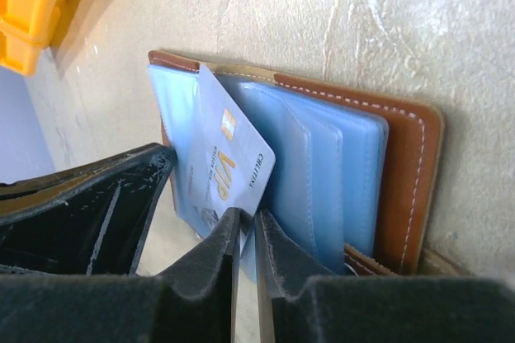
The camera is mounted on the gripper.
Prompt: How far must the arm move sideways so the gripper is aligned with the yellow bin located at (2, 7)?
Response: 18.8 centimeters left to line up with the yellow bin located at (2, 7).

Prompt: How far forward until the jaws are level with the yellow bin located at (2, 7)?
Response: I'd say 18.9 centimeters.

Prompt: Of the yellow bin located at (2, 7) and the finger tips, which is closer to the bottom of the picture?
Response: The finger tips are nearer the bottom of the picture than the yellow bin located at (2, 7).

